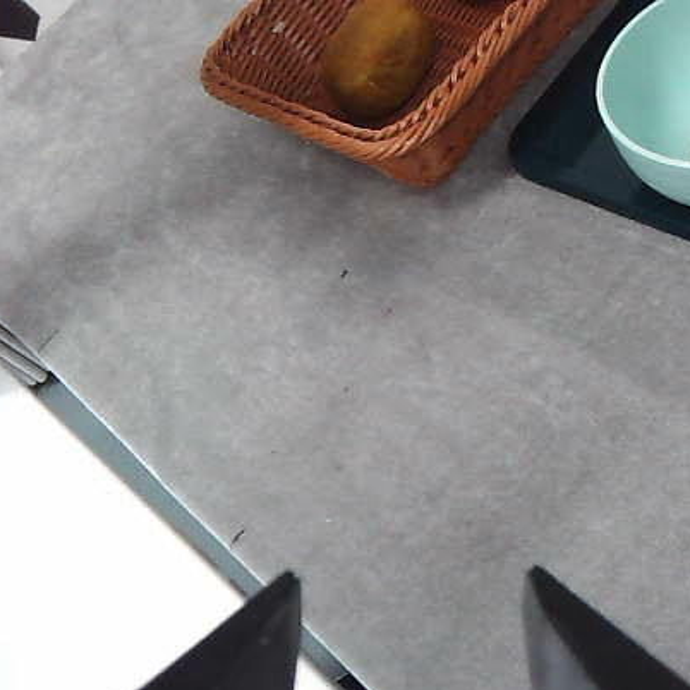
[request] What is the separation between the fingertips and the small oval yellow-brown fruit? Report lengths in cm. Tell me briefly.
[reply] Roughly 38.7 centimeters.
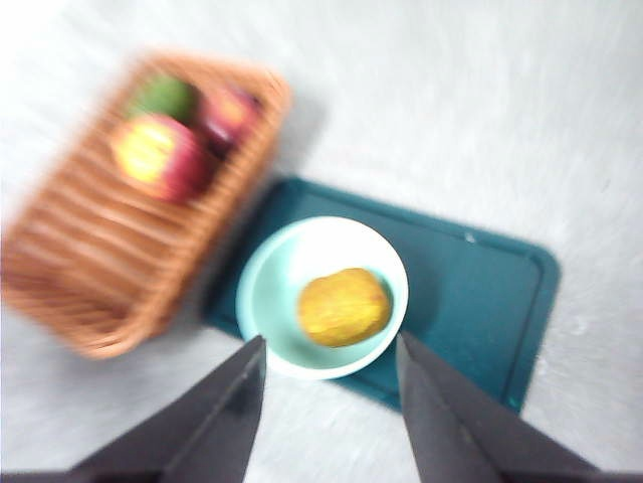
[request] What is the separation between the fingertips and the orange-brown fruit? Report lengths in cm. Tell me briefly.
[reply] Roughly 20.7 centimeters.
